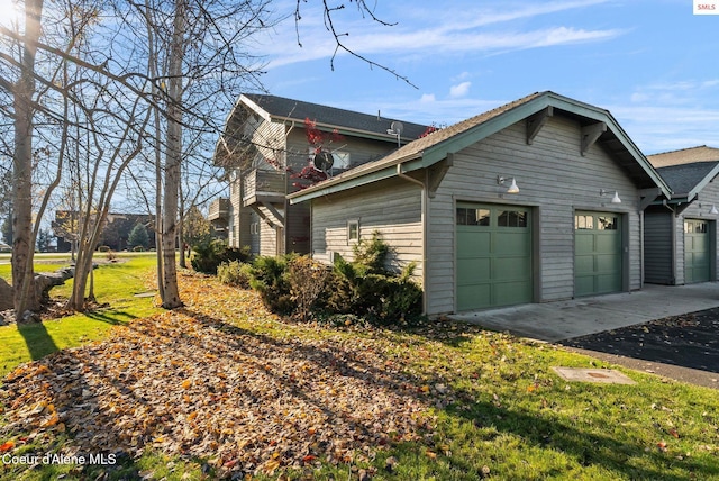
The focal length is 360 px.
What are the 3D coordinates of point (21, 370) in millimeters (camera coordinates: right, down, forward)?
(-4424, 1700, 4656)

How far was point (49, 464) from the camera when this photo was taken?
2764 millimetres

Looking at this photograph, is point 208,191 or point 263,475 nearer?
point 263,475

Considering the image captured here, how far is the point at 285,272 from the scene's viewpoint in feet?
27.0

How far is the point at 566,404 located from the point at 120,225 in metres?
68.1

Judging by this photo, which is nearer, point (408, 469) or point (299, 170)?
point (408, 469)

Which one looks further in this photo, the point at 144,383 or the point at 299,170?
the point at 299,170

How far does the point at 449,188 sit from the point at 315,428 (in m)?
5.76

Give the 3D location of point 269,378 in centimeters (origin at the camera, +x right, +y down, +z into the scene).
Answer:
(-111, 168, 435)

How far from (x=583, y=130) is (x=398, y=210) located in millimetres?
5913

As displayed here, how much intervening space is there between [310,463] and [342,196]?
328 inches

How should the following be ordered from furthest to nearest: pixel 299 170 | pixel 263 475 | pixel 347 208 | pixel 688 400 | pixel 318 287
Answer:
1. pixel 299 170
2. pixel 347 208
3. pixel 318 287
4. pixel 688 400
5. pixel 263 475

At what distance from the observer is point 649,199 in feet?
35.0

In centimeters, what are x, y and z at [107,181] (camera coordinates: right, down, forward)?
(-660, -154, 930)

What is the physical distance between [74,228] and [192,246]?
28.1 ft

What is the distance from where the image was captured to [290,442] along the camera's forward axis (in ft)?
9.72

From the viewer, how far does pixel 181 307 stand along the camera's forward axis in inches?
349

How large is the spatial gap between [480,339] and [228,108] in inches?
204

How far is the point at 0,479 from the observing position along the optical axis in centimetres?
260

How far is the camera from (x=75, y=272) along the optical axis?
29.7 ft

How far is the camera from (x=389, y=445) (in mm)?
2932

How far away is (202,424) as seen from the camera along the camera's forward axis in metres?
3.28

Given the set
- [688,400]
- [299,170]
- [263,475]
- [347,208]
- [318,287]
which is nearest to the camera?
[263,475]
